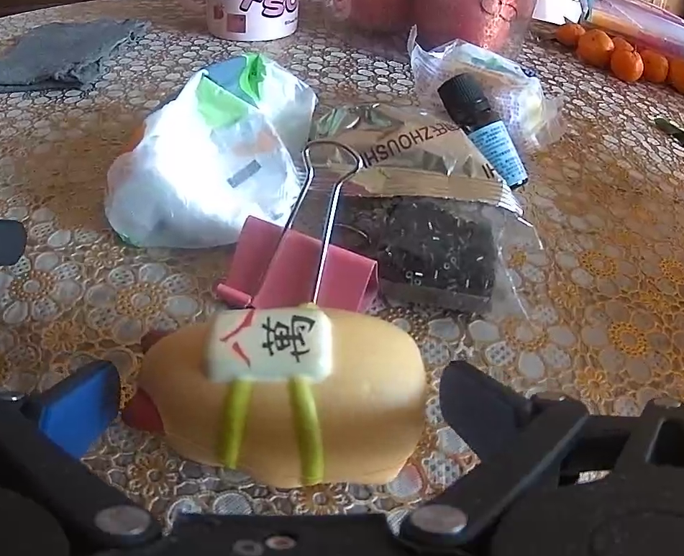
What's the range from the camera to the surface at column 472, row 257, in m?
around 0.20 meters

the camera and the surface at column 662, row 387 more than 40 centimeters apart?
no

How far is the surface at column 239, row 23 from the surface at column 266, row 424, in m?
around 0.37 meters

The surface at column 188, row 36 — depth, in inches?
around 16 inches

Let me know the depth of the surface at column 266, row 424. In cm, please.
around 12 centimeters

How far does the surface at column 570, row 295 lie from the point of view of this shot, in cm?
around 22 centimeters

